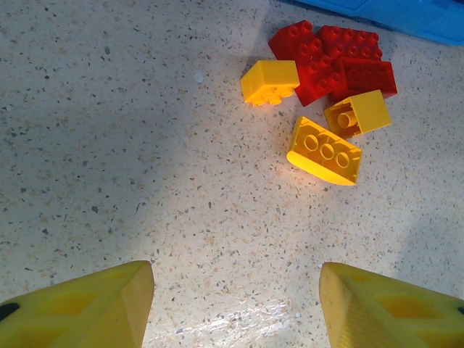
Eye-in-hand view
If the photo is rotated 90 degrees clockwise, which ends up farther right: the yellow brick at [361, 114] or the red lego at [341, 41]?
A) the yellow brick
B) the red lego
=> B) the red lego
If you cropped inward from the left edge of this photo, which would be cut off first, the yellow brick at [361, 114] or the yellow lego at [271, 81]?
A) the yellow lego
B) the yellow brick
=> A) the yellow lego
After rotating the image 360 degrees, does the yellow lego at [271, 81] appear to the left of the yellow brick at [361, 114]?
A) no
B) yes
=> B) yes
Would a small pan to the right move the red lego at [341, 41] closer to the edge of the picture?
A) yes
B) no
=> B) no
